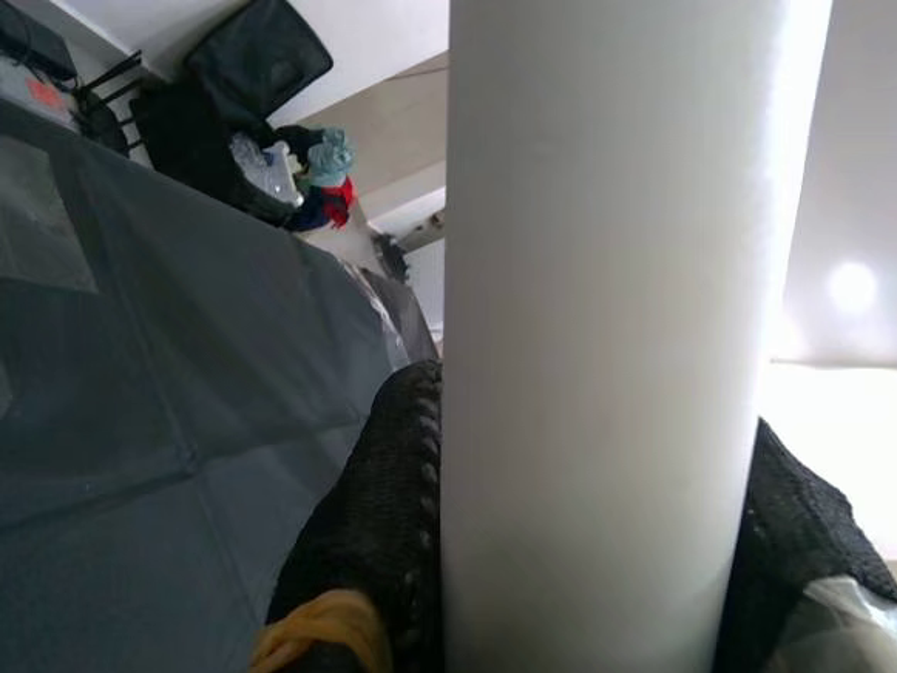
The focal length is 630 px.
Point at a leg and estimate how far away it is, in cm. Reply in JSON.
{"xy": [602, 309], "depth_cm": 5.2}
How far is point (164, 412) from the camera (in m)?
0.230
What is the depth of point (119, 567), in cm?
18.4
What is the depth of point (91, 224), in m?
0.230
